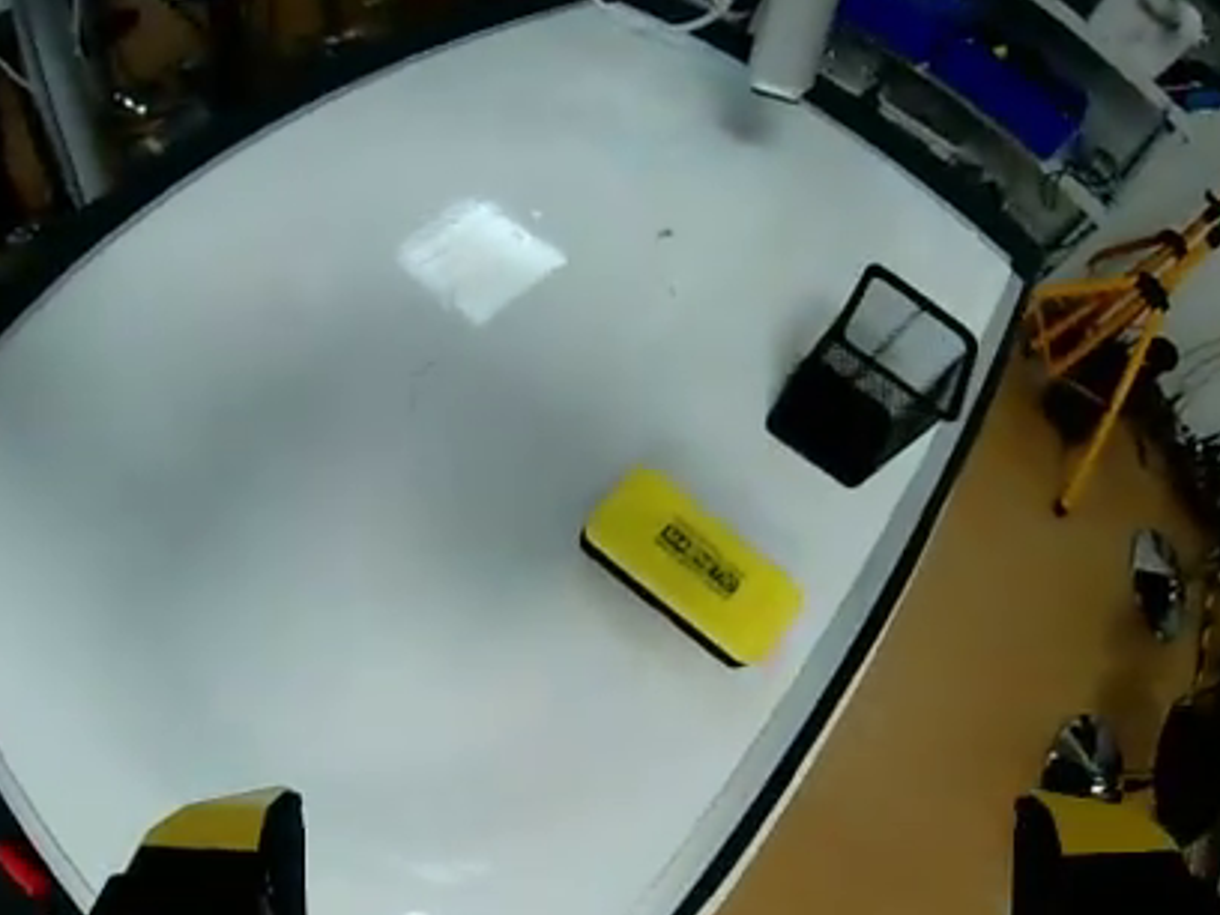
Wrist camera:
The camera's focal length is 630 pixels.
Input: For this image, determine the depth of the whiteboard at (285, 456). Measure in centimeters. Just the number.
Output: 29.6
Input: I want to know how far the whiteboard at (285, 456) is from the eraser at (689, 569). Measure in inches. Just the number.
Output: 8.8
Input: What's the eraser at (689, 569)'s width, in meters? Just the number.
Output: 0.053
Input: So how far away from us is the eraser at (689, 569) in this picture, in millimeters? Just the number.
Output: 306
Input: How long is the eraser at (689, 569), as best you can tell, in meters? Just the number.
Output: 0.112
